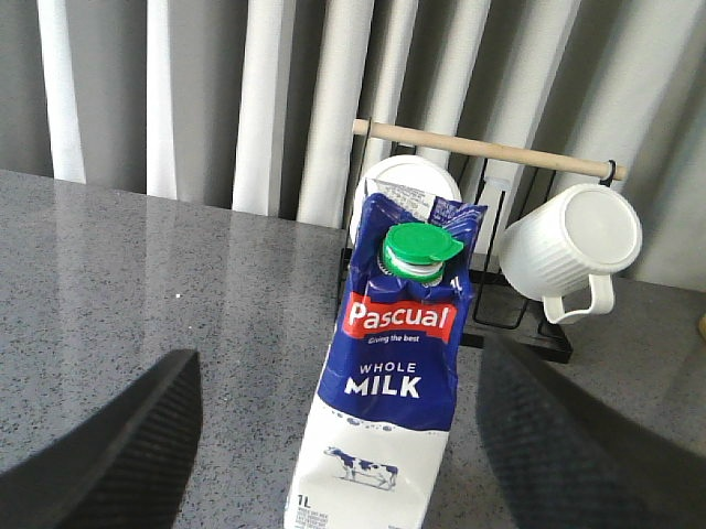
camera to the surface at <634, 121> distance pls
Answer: 57.3 cm.
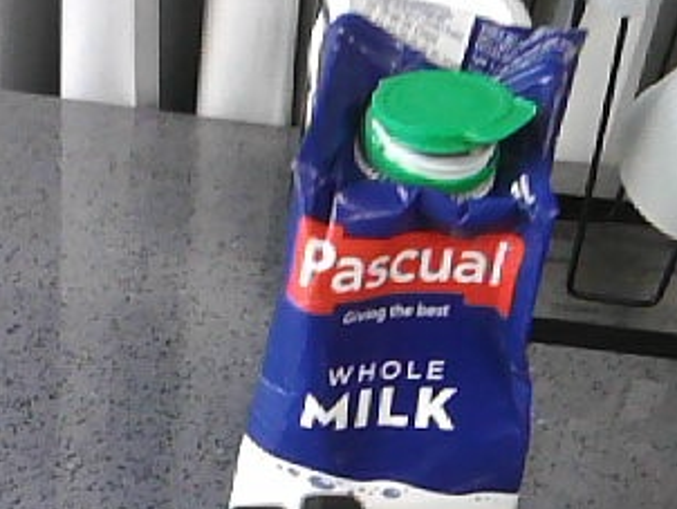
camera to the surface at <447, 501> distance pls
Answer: 25.3 cm.
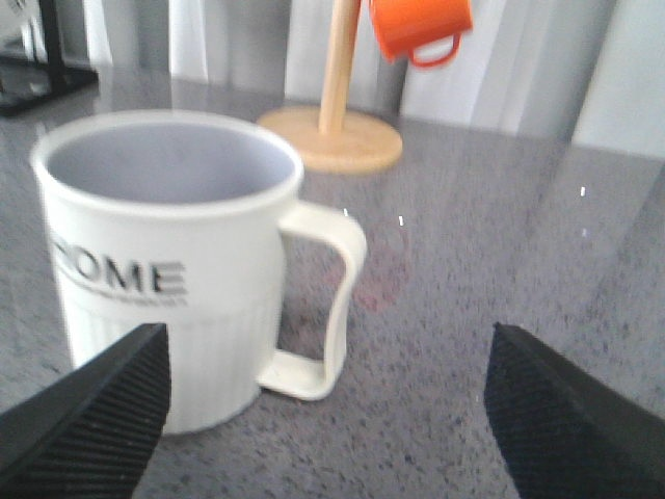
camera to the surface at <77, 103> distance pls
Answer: 47.3 cm.
